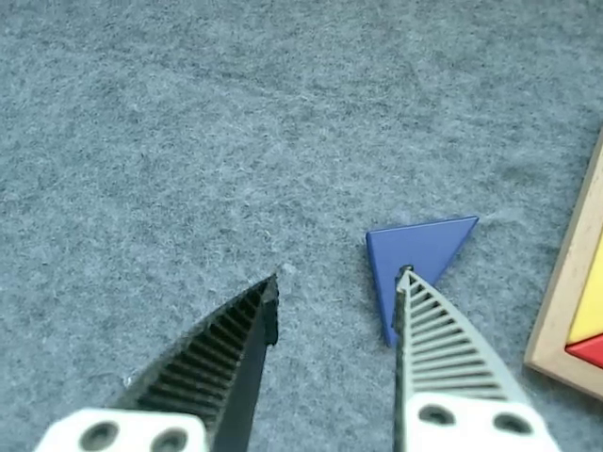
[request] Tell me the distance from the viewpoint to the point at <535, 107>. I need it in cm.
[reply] The point at <535, 107> sits about 19.8 centimetres away.
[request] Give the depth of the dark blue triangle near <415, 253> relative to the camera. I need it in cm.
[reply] 17.2 centimetres from the camera.
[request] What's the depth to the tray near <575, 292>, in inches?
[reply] 6.4 inches or so.
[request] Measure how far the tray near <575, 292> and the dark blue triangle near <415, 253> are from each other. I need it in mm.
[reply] That's roughly 61 millimetres.
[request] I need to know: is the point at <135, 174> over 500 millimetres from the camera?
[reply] nope
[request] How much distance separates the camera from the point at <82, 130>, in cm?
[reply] 21.8 centimetres, roughly.
